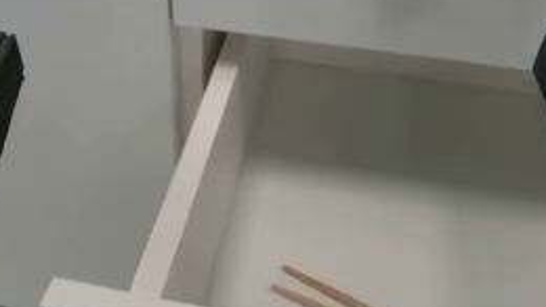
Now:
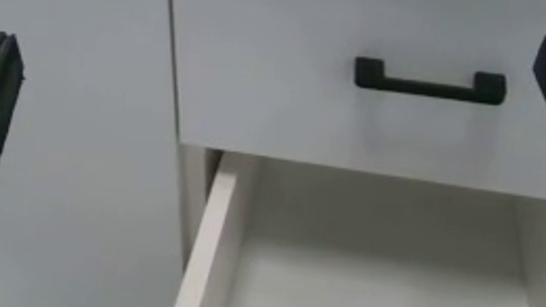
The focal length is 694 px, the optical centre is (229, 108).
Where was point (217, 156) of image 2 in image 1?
[218, 41]
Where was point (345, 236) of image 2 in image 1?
[360, 155]
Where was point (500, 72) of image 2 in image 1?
out of view
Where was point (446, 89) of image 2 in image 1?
out of view
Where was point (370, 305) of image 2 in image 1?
[390, 226]
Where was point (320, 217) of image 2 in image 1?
[332, 136]
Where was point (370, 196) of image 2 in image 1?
[387, 115]
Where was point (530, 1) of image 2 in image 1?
out of view
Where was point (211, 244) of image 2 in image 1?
[209, 135]
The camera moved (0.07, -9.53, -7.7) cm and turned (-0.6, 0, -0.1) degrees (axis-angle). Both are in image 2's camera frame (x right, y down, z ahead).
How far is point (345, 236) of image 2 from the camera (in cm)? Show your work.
In image 1: (360, 155)
Lens distortion: small
With the camera's turn undone = (360, 155) rotated by (0.6, 0, 0.1) degrees = (360, 148)
Disparity in y = 148 − 236 = -88 px
Pixels from centre = 148 − 108 = 40 px
Depth = (focal length × move down − pixels from centre × move ahead) ÷ disparity = (694 × (-9.53) − 40 × (-7.7)) ÷ (-88) = (-6613.82 − (-308)) ÷ (-88) = -6305.82 ÷ (-88) = 71.7 cm
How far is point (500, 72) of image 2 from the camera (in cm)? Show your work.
In image 1: out of view, so can't triangulate
Estimated depth ≈ 47.7 cm
